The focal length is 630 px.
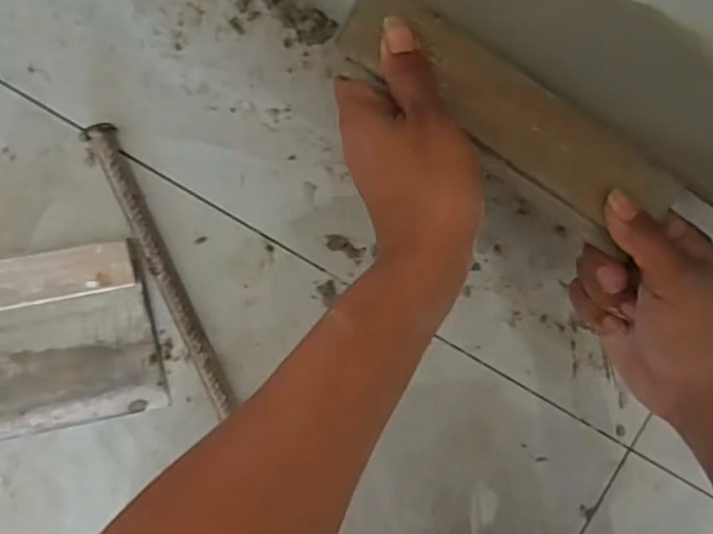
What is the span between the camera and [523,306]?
1.464 ft

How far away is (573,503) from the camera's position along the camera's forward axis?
0.459 meters

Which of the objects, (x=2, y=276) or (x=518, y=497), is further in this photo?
(x=518, y=497)

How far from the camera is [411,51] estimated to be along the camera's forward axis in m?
0.311

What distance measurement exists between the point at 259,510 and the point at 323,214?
22.9cm

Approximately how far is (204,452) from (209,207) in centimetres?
20.5

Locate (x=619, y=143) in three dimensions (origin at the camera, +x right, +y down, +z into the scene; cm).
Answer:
(14.1, -6.6, 32.8)

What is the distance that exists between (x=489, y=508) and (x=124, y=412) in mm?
262

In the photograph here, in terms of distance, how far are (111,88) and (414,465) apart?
324 mm

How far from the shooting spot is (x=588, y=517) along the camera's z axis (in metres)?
0.460

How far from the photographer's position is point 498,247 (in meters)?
0.442

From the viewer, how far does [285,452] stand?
250 millimetres

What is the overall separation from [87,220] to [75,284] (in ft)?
0.140

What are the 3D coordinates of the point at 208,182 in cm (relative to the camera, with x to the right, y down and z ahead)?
(-9.6, -5.6, 42.5)

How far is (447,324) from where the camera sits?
444mm

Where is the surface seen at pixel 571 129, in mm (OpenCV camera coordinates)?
(115, -73, 328)

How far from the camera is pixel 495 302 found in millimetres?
444

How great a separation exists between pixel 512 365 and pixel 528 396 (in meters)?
0.026

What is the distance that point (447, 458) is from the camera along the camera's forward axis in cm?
45.0
